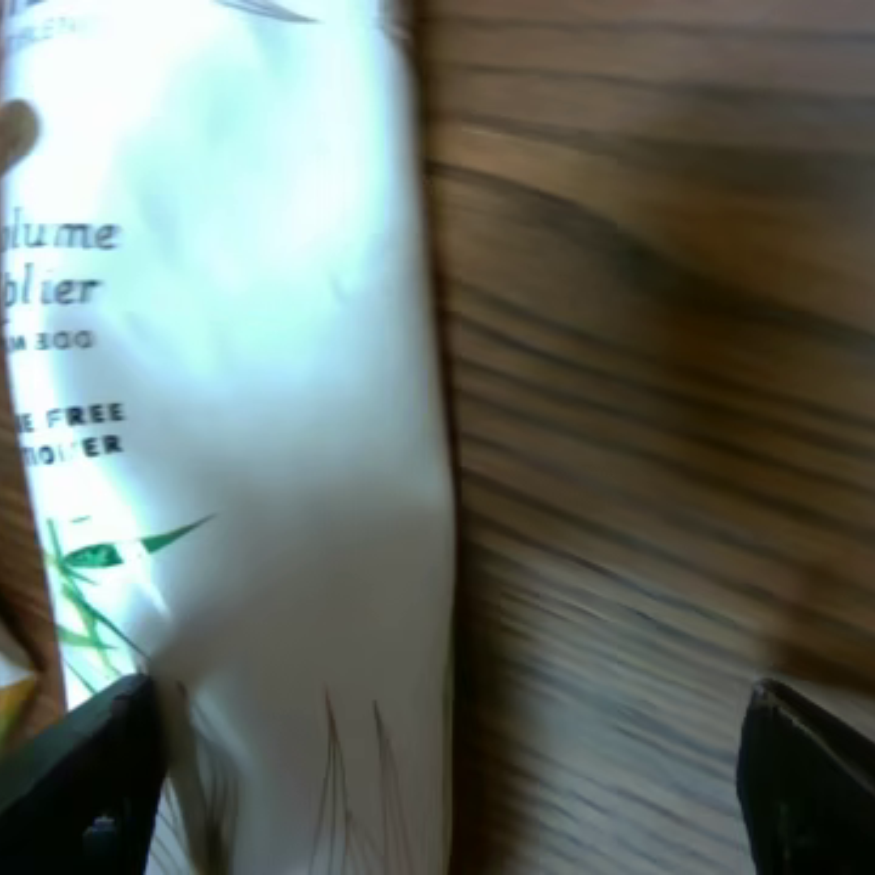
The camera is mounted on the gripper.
Which side of centre, left or right, is the only one the white Pantene tube is absent from? -> Right.
If the white Pantene tube were pushed sideways toward the image's nearest edge, would it go left or right? -> Left.
